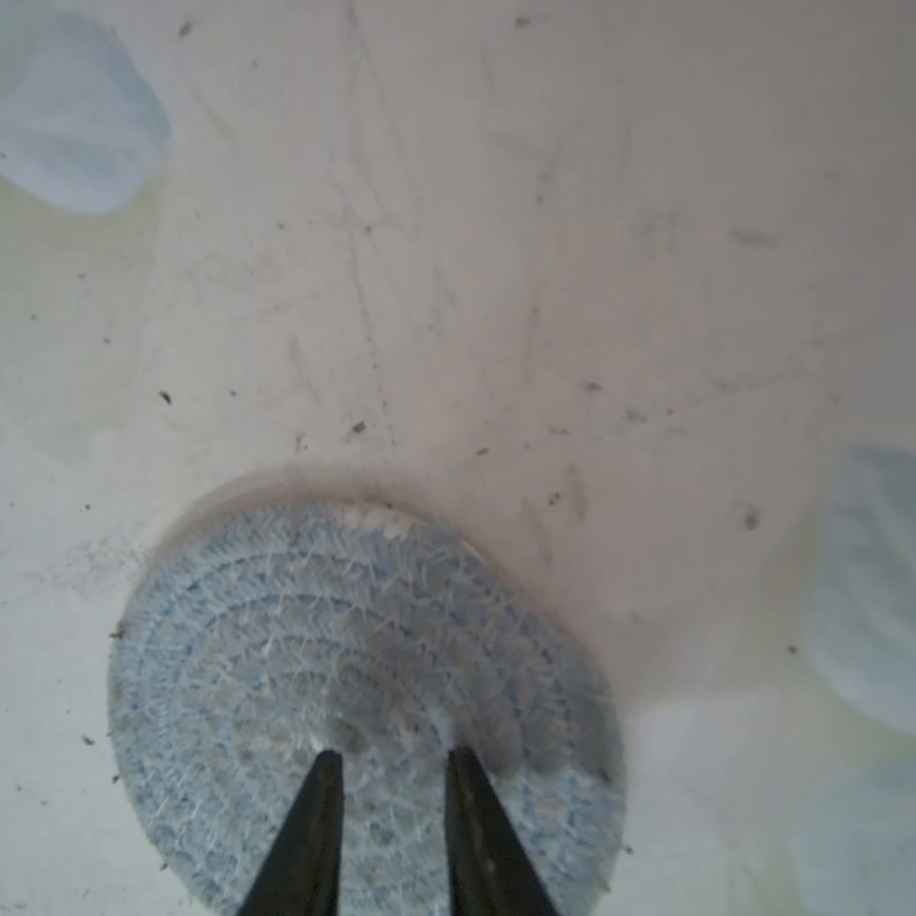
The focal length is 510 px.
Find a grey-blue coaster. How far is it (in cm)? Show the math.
Position in the image: (324, 624)
Endpoints: (110, 709), (613, 709)
Size in the image = 613 − 110 = 503 px
True size ≈ 10.5 cm
Depth = focal length × true size / size in the image = 510 × 10.5 / 503 = 10.6 cm
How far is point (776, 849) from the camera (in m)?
0.095
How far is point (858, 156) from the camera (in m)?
0.072
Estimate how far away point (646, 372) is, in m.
0.083
